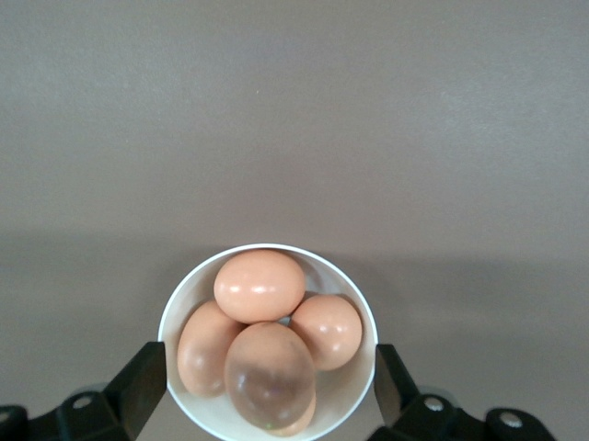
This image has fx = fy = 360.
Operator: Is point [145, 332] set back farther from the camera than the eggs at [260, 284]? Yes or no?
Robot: Yes
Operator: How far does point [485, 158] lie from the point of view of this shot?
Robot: Roughly 22.3 cm from the viewpoint.
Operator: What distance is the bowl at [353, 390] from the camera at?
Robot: 20.2 cm from the camera.
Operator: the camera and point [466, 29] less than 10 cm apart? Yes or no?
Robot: No
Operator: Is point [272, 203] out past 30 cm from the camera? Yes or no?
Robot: No
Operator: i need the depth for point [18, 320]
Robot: Estimated at 23.7 cm.
